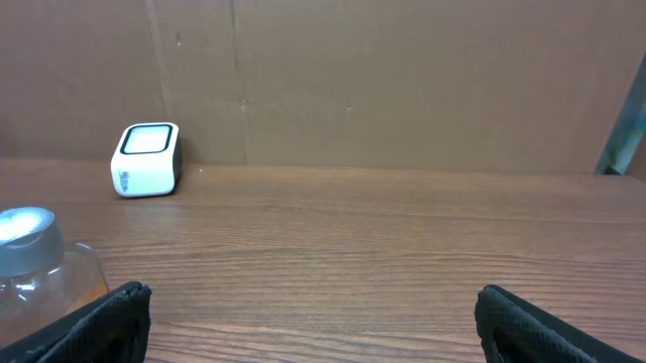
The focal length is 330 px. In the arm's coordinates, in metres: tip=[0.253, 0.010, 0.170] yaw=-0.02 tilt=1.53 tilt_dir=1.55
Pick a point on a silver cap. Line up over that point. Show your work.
Silver cap: at (32, 246)
Going straight down, the gripper lands: below the image
Error right in the image ≈ -0.147 m
Error up in the image ≈ 0.062 m
Image right, in the arm's axes = (cos(yaw), sin(yaw)) = (cos(-0.02), sin(-0.02)) = (1.000, -0.020)
Image up, in the arm's axes = (-sin(yaw), cos(yaw)) = (0.020, 1.000)
Move = error right · image right + error up · image up = -0.147 · (1.000, -0.020) + 0.062 · (0.020, 1.000) = (-0.146, 0.065) m
Target = tip + move = (0.253, 0.010) + (-0.146, 0.065) = (0.107, 0.075) m
Distance to move = √((-0.146)² + 0.065²) = 0.160 m
Already lined up (within 0.02 m)? 0.160 ≥ 0.02, so no
